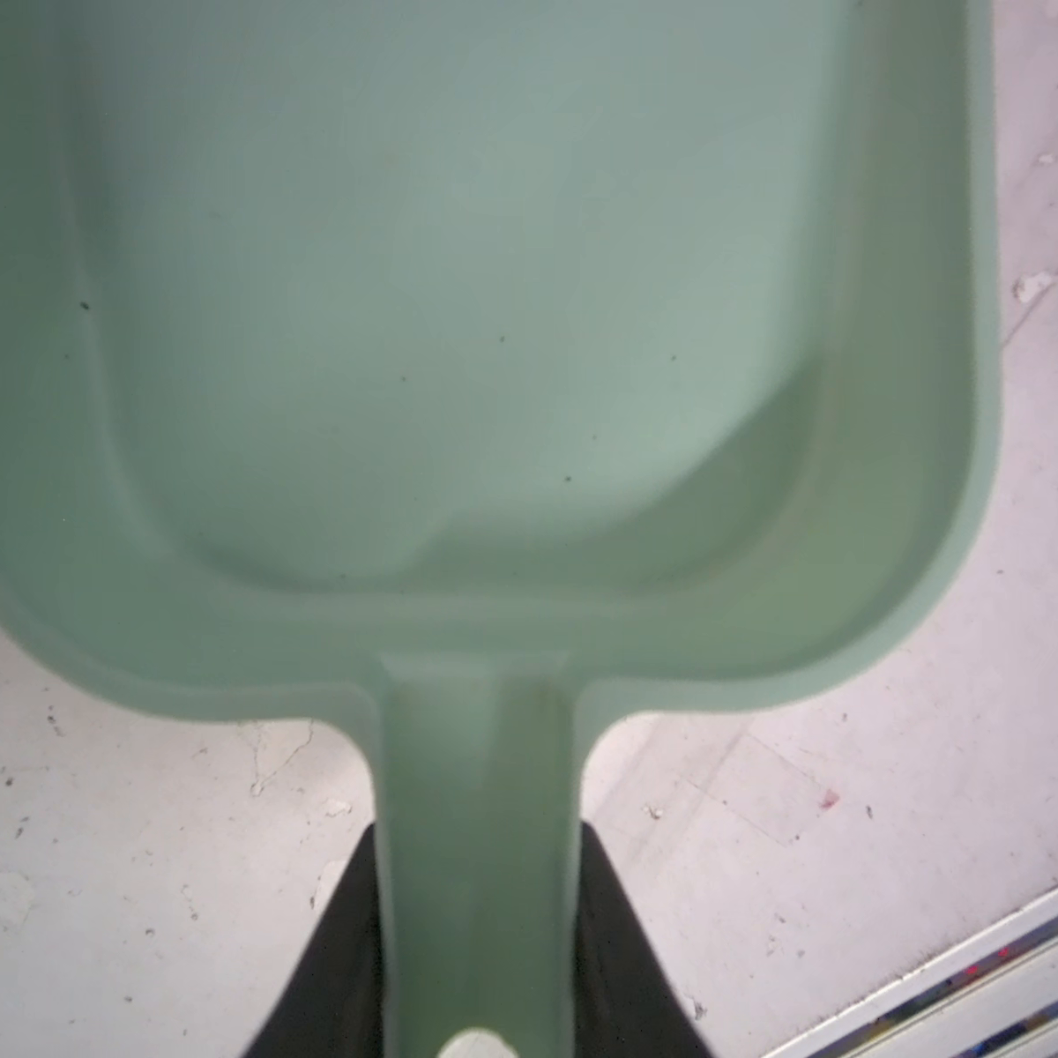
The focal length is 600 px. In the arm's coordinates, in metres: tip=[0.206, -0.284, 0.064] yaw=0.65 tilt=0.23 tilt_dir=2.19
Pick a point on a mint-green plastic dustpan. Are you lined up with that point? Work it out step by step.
Mint-green plastic dustpan: pixel (458, 394)
Where the gripper would land: (477, 866)
Offset right in the picture ≈ -0.003 m
Offset up in the picture ≈ 0.067 m
Picture right, in the arm's axes = (cos(yaw), sin(yaw)) = (cos(0.65), sin(0.65)) = (0.796, 0.605)
Picture up, in the arm's axes = (-sin(yaw), cos(yaw)) = (-0.605, 0.796)
Move = offset right × picture right + offset up × picture up = -0.003 × (0.796, 0.605) + 0.067 × (-0.605, 0.796) = (-0.043, 0.052) m
New position = tip + move = (0.206, -0.284) + (-0.043, 0.052) = (0.163, -0.232) m
Distance to move = √((-0.043)² + 0.052²) = 0.067 m
Lined up (within 0.02 m)? 0.067 ≥ 0.02, so no
